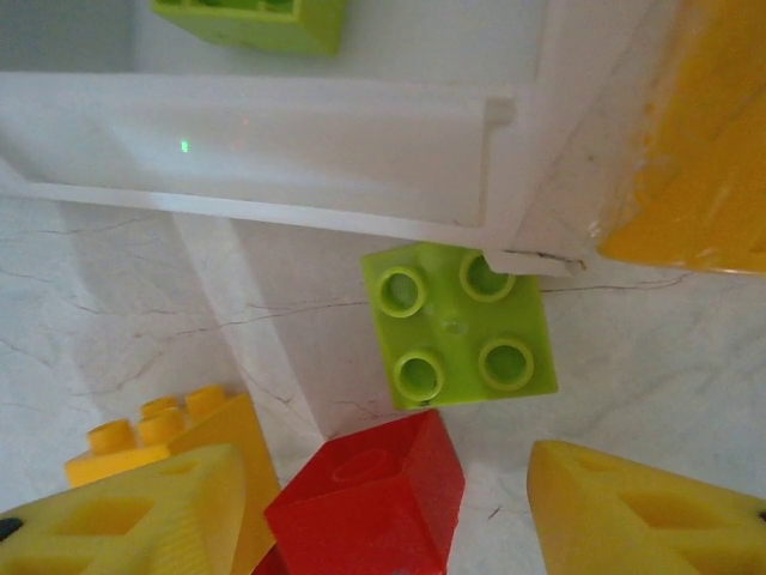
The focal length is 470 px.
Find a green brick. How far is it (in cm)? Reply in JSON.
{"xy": [461, 324], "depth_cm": 8.6}
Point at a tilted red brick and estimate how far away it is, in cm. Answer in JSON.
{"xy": [370, 503], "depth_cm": 8.6}
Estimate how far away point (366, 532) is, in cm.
8.6
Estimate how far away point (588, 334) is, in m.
0.099
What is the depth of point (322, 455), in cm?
11.2
